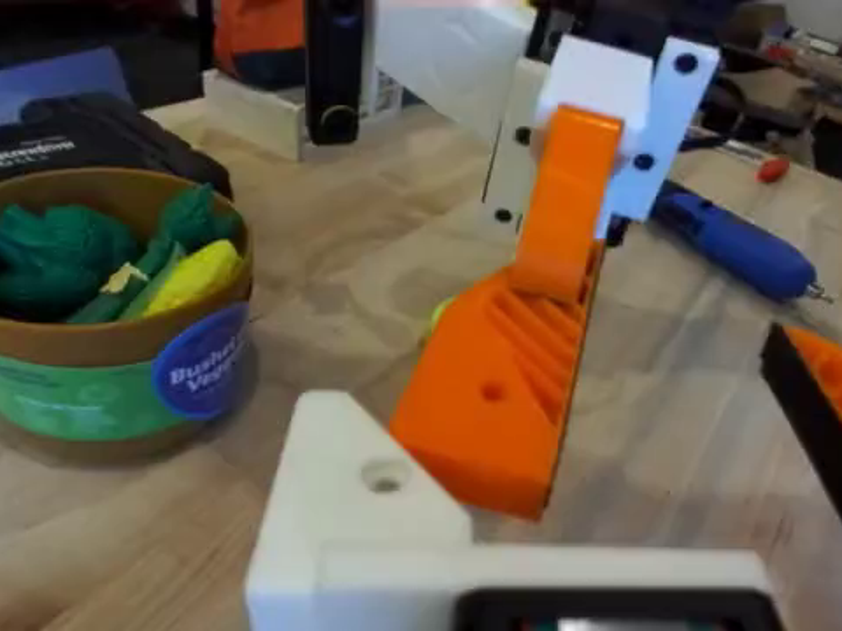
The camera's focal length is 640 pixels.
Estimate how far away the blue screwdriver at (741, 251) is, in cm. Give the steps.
True size: about 4.5 cm
Edges: (729, 270), (758, 226)
Size in pixels = sqrt((758 - 729)^2 + (270 - 226)^2) = 53 px
Depth = focal length * true size / size in pixels = 640 * 4.5 / 53 = 54.3 cm
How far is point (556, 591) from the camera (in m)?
0.081
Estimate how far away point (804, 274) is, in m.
0.539
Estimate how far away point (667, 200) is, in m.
0.620
